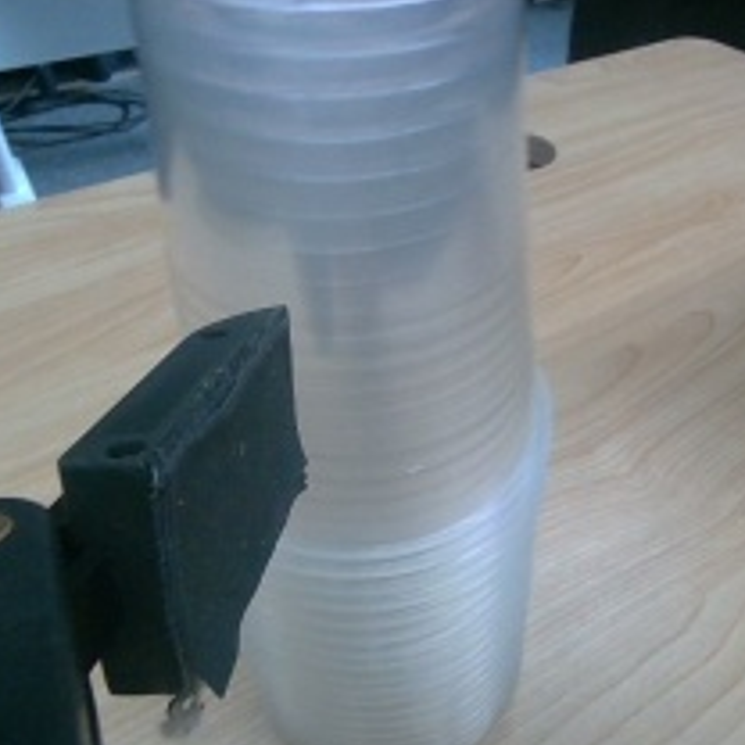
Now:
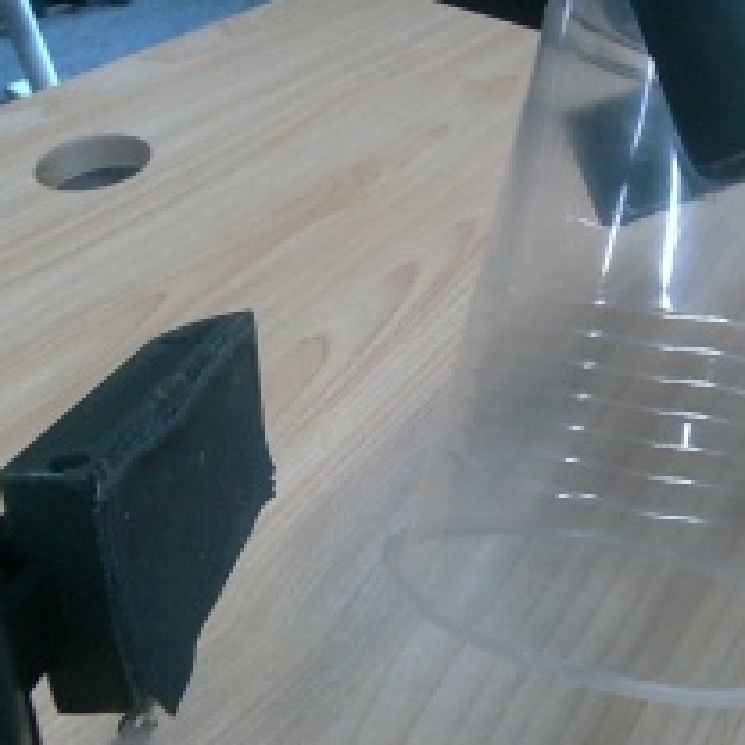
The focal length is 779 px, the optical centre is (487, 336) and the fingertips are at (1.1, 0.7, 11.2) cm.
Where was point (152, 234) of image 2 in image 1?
[563, 212]
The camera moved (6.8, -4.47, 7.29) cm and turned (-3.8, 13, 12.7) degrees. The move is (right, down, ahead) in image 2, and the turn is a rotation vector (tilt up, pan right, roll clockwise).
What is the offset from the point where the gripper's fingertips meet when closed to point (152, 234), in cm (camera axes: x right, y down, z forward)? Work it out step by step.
Same point in image 1: (563, 212)
Lens distortion: small
Without the rotation = (563, 212) rotated by (3.8, -13, -12.7) degrees = (351, 163)
Disparity in x = 351 - 152 = 199 px
Pixels from centre = 351 - 487 = -136 px
Depth = (focal length * move right - pixels from centre * move ahead) / disparity = (779 * 6.8 - (-136) * 7.29) / 199 = (5297.2 - (-991.44)) / 199 = 6288.64 / 199 = 31.6 cm
Right of the camera = (x - centre x) * depth / focal length = (152 - 487) * 31.6 / 779 = -13.6 cm
Down from the camera = (y - centre y) * depth / focal length = (234 - 336) * 31.6 / 779 = -4.1 cm
From the fingertips = (right, down, depth) - fingertips = (-13.6, -4.1, 31.6) - (1.1, 0.7, 11.2) = (-14.7, -4.8, 20.4) cm
Is that point where the fingertips would close? no
